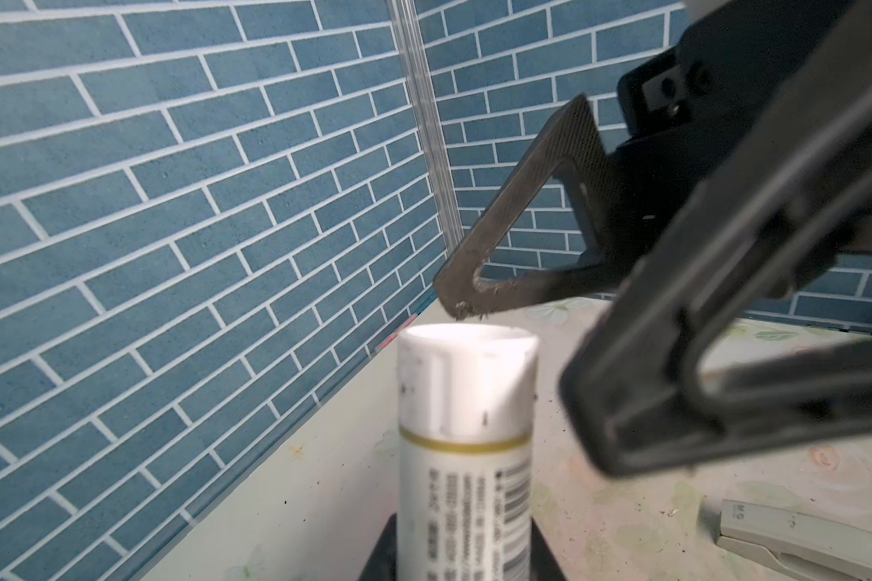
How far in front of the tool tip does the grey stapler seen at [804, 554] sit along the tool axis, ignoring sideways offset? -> 4.6 inches
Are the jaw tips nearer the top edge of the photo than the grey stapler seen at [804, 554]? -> yes
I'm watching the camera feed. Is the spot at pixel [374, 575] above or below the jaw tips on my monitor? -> below
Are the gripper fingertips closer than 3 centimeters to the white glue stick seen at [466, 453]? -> no
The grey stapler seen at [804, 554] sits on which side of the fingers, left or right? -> right
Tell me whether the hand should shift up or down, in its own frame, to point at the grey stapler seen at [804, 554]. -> down
